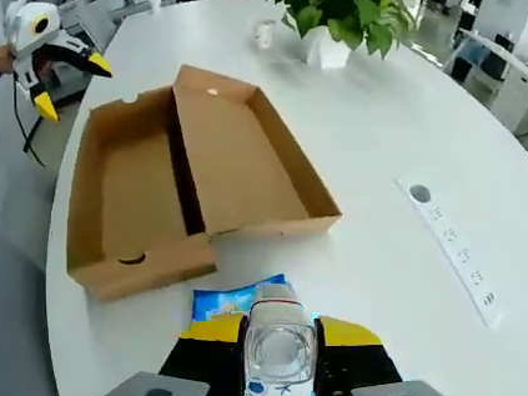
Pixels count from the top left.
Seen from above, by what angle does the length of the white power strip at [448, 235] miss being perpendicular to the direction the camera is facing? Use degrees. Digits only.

69

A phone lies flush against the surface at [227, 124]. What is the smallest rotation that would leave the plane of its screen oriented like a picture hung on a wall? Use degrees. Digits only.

60

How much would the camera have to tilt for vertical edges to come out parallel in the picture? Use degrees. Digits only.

53

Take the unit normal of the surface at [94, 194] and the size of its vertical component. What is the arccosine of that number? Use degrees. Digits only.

86

